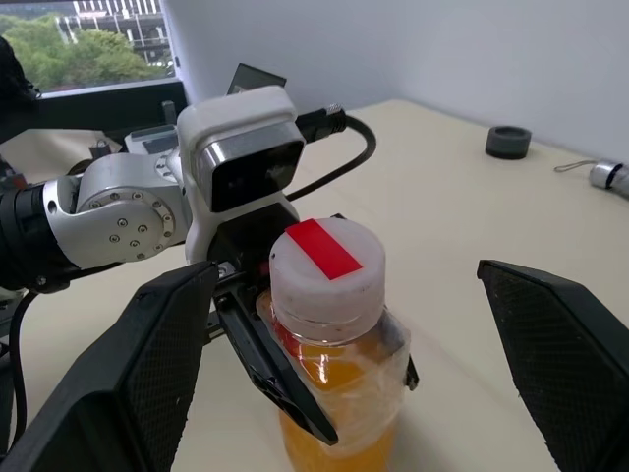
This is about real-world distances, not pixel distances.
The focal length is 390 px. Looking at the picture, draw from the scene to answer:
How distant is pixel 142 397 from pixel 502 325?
0.080 metres

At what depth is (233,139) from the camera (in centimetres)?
15.7

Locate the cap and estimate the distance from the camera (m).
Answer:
[326, 262], 0.131 m

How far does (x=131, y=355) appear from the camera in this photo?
0.061 m

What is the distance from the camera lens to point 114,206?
23.2cm

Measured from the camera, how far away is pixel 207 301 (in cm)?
9.5

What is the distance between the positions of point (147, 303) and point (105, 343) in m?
0.011

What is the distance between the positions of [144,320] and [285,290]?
65mm

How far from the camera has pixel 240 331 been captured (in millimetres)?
163

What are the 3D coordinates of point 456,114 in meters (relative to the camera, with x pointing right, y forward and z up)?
(0.307, 0.808, 0.254)

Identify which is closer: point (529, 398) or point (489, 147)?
point (529, 398)

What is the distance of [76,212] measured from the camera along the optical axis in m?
0.232

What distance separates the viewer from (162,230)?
25.3 centimetres

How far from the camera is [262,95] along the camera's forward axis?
0.546 ft

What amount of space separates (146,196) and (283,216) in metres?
0.095

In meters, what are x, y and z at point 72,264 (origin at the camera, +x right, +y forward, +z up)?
(-0.151, 0.245, -0.018)

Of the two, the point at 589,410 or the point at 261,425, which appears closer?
the point at 589,410

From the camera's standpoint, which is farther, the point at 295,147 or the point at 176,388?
the point at 295,147
